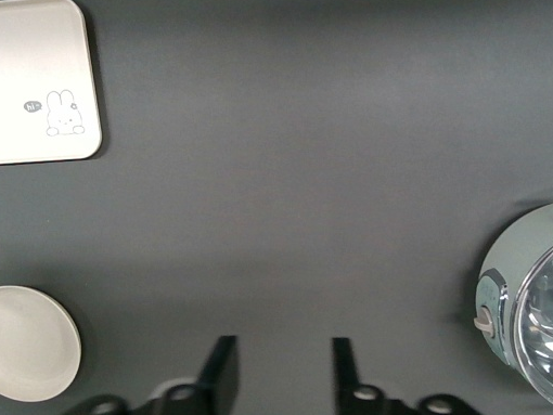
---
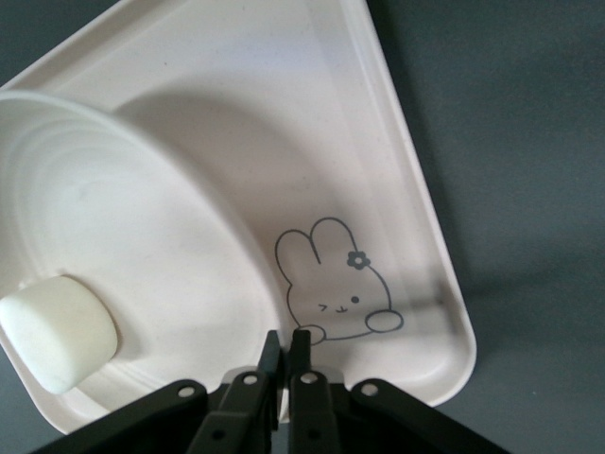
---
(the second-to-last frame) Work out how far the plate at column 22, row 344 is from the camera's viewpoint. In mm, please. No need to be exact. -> 703 mm
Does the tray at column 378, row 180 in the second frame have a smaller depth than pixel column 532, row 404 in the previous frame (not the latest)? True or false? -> true
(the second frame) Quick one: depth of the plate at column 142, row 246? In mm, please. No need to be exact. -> 178 mm
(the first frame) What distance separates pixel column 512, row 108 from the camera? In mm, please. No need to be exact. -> 537 mm
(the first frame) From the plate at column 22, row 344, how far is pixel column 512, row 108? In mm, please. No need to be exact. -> 827 mm
